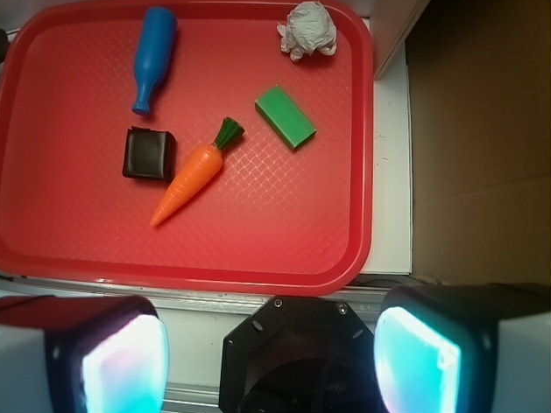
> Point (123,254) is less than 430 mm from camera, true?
Yes.
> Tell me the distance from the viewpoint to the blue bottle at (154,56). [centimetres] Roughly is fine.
28 cm.
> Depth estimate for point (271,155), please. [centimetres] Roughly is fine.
30 cm.
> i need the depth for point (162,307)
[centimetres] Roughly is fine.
28 cm.
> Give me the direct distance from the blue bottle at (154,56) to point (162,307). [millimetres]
254 mm.
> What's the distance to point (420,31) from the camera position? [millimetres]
289 mm.
